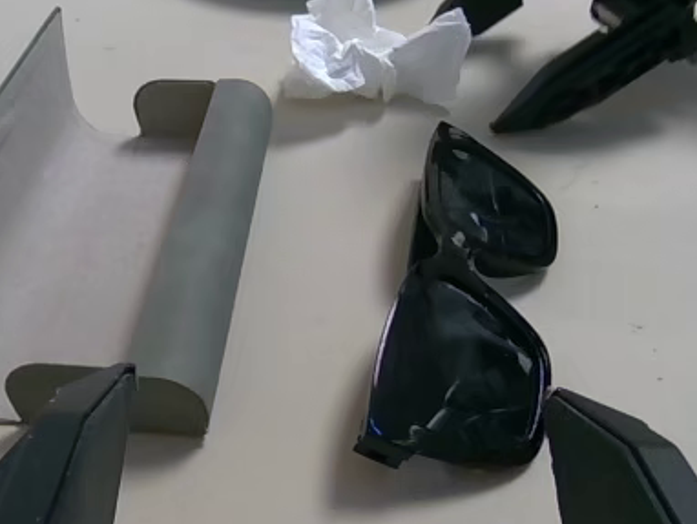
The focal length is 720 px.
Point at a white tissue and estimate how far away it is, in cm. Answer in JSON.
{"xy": [343, 55], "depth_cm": 30.0}
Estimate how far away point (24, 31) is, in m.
0.385
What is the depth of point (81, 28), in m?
0.385
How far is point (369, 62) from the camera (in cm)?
30.5
